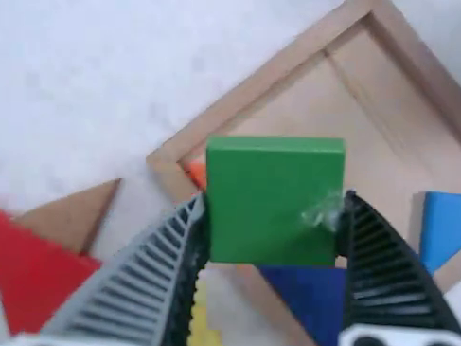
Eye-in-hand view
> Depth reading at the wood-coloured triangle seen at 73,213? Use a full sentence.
The picture puts the wood-coloured triangle seen at 73,213 at a depth of 18.4 cm.
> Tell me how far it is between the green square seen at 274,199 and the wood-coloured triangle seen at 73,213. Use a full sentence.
From the green square seen at 274,199 to the wood-coloured triangle seen at 73,213 it is 10.6 cm.
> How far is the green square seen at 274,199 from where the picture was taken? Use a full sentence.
By my estimate, the green square seen at 274,199 is 12.0 cm from the camera.
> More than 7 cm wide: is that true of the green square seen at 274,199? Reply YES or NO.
NO
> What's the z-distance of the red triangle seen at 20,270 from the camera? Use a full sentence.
The red triangle seen at 20,270 has a depth from the camera of 18.1 cm.
